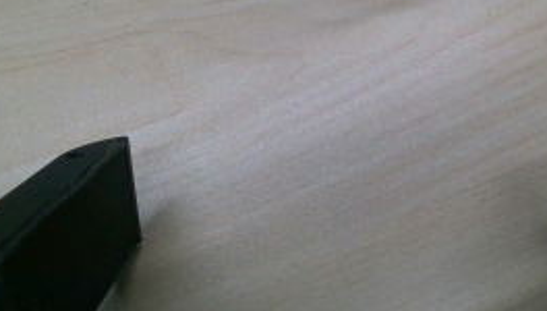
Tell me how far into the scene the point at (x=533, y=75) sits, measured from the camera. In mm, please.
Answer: 113
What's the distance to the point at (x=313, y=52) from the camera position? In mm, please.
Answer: 121
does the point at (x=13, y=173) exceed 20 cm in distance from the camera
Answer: No.
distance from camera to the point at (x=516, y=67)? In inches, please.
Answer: 4
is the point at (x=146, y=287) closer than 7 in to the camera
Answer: Yes.
